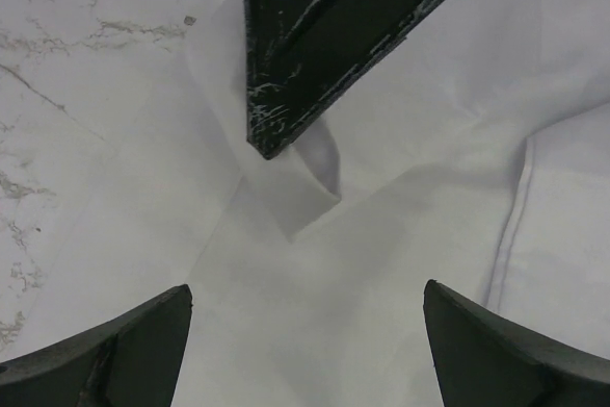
> What direction, left or right, puts the gripper in line with the cloth at <564, 281>?
To bring the tool in line with the cloth at <564, 281>, nudge it right.
> Report the distance the cloth at <564, 281> lies ahead of the fingertips along the gripper's heading.
The forward distance from the fingertips along the approach axis to the cloth at <564, 281> is 7.1 cm.
